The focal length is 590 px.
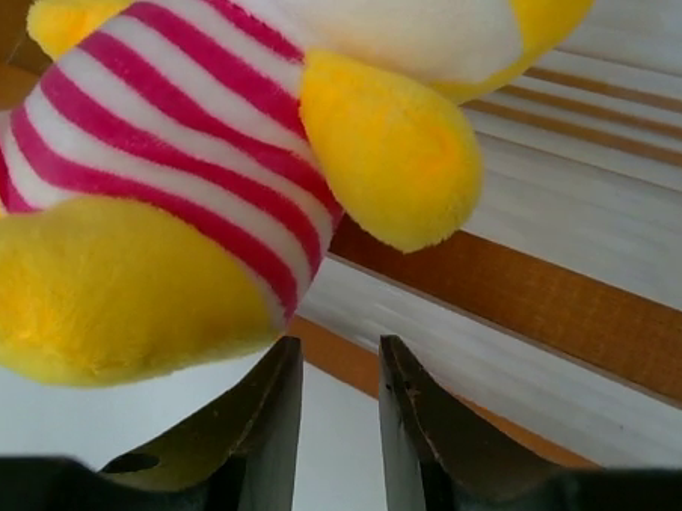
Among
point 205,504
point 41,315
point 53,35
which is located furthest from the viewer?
point 53,35

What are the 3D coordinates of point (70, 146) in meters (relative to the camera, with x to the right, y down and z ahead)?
(-0.049, -0.020, 0.108)

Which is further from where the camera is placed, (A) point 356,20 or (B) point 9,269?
(A) point 356,20

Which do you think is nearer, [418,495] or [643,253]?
[418,495]

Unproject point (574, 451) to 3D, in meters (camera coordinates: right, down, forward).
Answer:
(0.101, 0.085, 0.252)

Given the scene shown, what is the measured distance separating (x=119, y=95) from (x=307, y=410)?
23.7cm

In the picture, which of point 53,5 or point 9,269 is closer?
point 9,269

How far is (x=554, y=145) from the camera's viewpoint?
0.31 m

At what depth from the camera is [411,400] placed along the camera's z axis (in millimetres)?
99

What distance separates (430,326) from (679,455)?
125 millimetres

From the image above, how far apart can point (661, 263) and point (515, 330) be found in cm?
17.0

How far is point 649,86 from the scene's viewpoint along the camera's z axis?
0.28m

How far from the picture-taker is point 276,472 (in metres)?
0.10

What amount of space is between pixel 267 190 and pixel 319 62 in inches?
1.01

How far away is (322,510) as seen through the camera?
29.9 centimetres

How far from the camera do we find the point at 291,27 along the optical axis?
4.43 inches

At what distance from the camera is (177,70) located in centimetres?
11.0

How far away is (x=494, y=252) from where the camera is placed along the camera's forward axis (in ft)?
0.49

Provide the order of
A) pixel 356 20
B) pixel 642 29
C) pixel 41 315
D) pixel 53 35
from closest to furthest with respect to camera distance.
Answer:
1. pixel 41 315
2. pixel 356 20
3. pixel 53 35
4. pixel 642 29

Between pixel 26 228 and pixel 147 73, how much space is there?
0.04 m

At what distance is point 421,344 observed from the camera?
0.30 meters

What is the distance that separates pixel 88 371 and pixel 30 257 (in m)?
0.02

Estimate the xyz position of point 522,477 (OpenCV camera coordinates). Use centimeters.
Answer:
(2.1, 2.5, 6.6)
